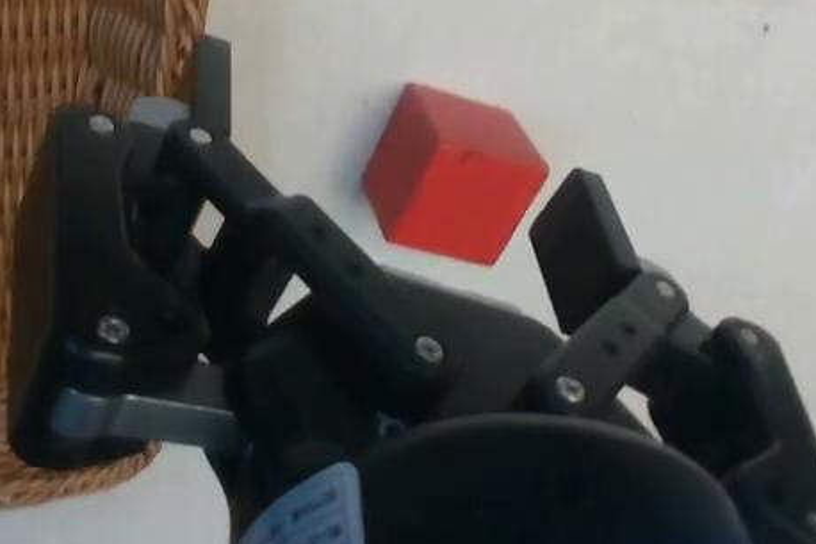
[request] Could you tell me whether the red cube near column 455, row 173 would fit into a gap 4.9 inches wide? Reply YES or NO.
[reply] YES.
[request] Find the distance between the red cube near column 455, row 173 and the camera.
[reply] 413 millimeters.
